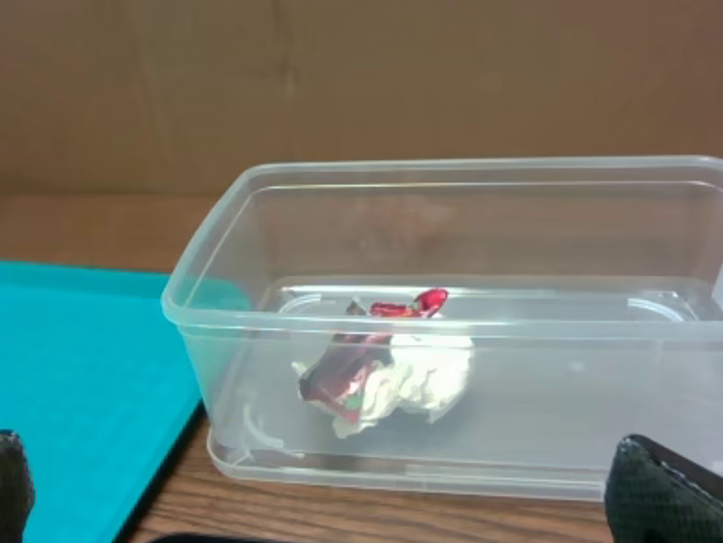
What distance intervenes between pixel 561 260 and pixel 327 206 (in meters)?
0.173

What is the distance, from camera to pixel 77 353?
1.371 feet

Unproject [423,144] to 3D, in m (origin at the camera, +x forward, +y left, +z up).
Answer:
(0.604, -0.061, 0.127)

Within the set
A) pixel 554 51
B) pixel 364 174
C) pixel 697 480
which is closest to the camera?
pixel 697 480

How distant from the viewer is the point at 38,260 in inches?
21.57

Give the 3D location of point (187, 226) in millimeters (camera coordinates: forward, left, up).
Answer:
(598, 176, 46)

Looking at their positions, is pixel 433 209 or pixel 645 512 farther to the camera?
pixel 433 209

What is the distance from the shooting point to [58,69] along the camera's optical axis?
0.610 meters

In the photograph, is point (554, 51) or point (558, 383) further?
point (554, 51)

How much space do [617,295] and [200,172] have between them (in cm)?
43.2

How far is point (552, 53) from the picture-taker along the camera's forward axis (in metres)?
0.543

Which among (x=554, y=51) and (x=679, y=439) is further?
(x=554, y=51)

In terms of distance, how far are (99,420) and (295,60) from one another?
1.235 feet

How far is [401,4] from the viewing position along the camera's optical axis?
53.5 centimetres

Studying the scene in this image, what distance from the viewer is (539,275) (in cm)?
45.6

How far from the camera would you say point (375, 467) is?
0.320 meters

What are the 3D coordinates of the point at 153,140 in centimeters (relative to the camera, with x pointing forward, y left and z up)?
(63.9, 22.7, 14.3)

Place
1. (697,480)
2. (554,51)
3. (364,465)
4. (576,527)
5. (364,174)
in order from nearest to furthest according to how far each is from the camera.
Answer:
(697,480)
(576,527)
(364,465)
(364,174)
(554,51)

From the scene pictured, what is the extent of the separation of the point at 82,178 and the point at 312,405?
512mm

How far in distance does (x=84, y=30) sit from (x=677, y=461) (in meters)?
0.652

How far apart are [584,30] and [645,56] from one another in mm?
59

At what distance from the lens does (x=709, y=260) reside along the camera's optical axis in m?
0.408

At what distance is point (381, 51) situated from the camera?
0.559 metres
